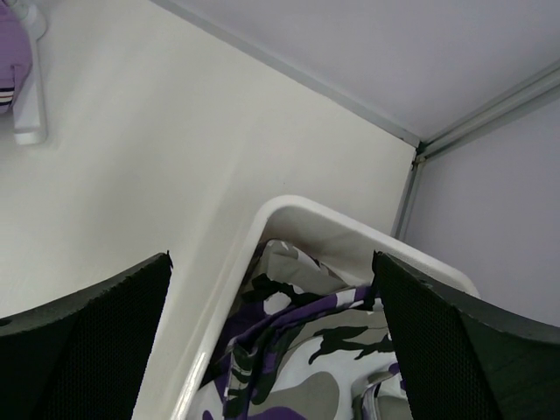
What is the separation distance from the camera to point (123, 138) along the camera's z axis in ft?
1.571

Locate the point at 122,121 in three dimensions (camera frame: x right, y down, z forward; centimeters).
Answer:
(-22.4, -13.0, 48.3)

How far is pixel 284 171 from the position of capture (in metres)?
0.537

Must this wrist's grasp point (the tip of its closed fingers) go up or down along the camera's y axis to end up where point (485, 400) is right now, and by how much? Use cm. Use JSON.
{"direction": "down", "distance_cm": 2.0}

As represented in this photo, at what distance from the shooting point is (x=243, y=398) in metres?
0.236

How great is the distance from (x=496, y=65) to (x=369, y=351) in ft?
1.355

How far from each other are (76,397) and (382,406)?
0.322 metres

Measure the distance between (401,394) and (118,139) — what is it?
46.9cm

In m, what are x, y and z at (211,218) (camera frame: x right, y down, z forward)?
(-0.098, 0.008, 0.490)

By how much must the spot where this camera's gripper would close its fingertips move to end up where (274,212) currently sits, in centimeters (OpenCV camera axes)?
(-0.2, -2.1, 19.3)

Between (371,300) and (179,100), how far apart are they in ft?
1.313

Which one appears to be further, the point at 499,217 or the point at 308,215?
the point at 499,217

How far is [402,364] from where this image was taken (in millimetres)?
120

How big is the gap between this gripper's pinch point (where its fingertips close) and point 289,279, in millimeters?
129

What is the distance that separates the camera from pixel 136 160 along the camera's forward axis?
0.478 metres

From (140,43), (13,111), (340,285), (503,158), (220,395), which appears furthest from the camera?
(140,43)

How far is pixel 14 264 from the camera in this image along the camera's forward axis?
1.351 feet

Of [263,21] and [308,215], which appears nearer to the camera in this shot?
[308,215]

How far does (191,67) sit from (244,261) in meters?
0.357

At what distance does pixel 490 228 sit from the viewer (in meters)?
0.442

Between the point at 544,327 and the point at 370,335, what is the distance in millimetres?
240

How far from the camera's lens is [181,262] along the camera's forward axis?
0.466 m

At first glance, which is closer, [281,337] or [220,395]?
[281,337]

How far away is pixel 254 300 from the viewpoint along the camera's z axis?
0.257 m

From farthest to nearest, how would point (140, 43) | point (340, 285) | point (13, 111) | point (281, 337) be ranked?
point (140, 43)
point (13, 111)
point (340, 285)
point (281, 337)

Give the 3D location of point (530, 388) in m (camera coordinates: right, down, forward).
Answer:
(0.045, 0.031, 0.061)

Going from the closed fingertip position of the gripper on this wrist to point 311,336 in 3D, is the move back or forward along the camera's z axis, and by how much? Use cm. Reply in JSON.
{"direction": "forward", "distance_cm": 12.0}
